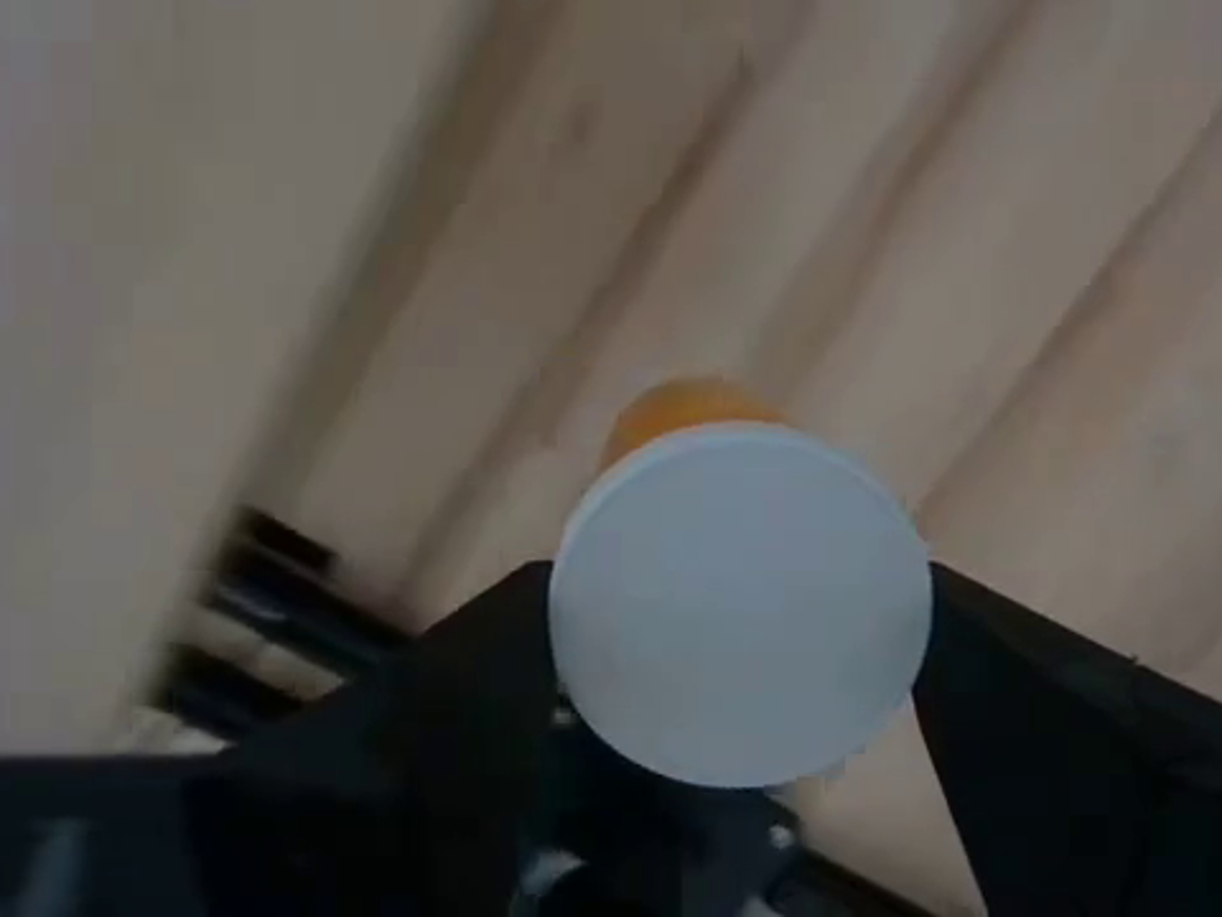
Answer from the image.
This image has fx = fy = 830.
What's the orange bottle near (739, 599)'s width? Round it.
Answer:
5cm.
